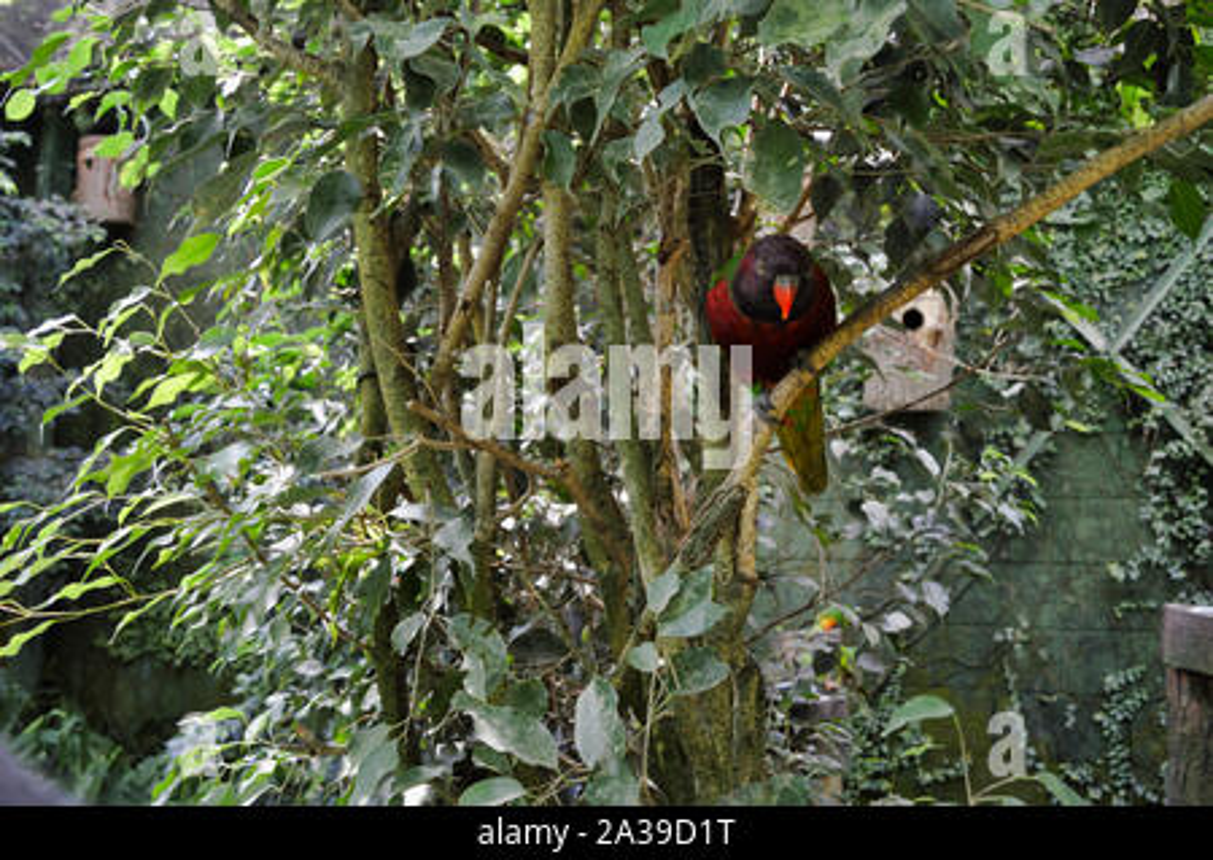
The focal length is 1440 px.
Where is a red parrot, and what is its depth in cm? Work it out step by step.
Pixel: (777, 335)
Endpoints: (761, 238), (815, 492)
Apparent span = sqrt((815 - 761)**2 + (492 - 238)**2) = 260 px
True span ~ 25.3 cm
Depth = focal length * true span / apparent span = 1440 * 25.3 / 260 = 140.1 cm
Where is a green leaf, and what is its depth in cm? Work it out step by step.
Pixel: (510, 731)
Endpoints: (454, 696), (556, 758)
Apparent span = sqrt((556 - 454)**2 + (758 - 696)**2) = 119 px
True span ~ 8.4 cm
Depth = focal length * true span / apparent span = 1440 * 8.4 / 119 = 101.6 cm
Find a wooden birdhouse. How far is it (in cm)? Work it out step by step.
Pixel: (912, 357)
Endpoints: (888, 411), (939, 292)
Apparent span = sqrt((939 - 888)**2 + (411 - 292)**2) = 129 px
True span ~ 23.0 cm
Depth = focal length * true span / apparent span = 1440 * 23.0 / 129 = 256.7 cm
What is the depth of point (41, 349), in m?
1.246
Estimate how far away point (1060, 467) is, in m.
2.997
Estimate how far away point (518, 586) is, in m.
1.468
